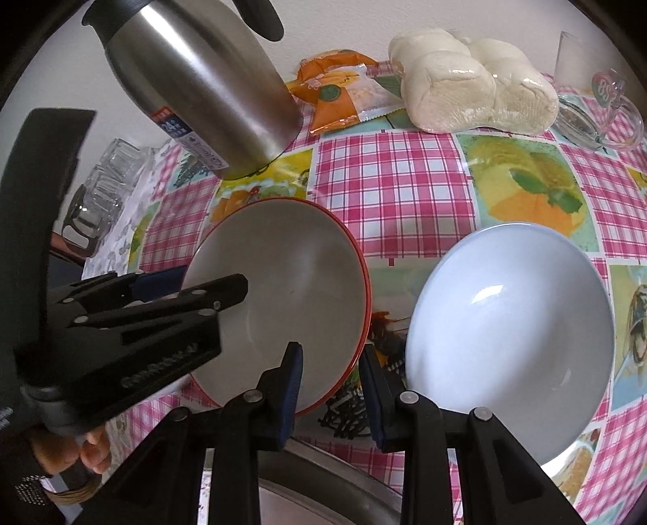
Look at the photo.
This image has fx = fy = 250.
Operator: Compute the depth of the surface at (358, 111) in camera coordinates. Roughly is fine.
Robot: Around 18 cm.
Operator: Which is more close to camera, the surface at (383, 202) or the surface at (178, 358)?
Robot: The surface at (178, 358).
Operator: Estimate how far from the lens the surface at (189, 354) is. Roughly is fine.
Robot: Around 8 cm.
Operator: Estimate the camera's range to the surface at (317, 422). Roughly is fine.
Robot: Around 15 cm.
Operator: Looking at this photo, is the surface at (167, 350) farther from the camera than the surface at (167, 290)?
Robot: No.
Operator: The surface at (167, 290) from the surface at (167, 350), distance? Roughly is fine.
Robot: Around 10 cm.
